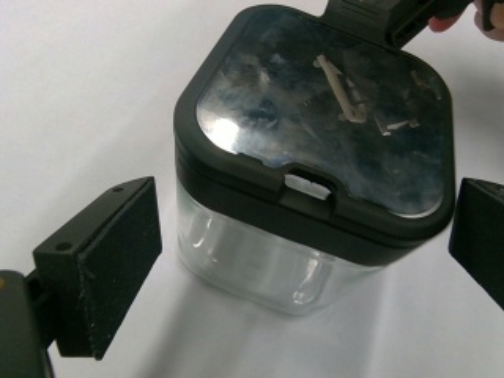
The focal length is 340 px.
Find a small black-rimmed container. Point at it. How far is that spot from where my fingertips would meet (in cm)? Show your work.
Where the fingertips would meet: at (301, 195), depth ~ 11.2 cm
Small black-rimmed container: at (314, 114), depth ~ 9.1 cm
Ahead = object depth - fingertip depth = 9.1 - 11.2 = -2.1 cm
Right of the fingertips ~ 0.2 cm
Down from the fingertips ~ -2.2 cm
Total distance = sqrt(ahead**2 + right**2 + down**2) = sqrt((-2.1)**2 + 0.2**2 + (-2.2)**2) = 3.0 cm
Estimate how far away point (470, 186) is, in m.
0.094
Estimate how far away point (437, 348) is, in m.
0.152
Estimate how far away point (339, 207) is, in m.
0.077
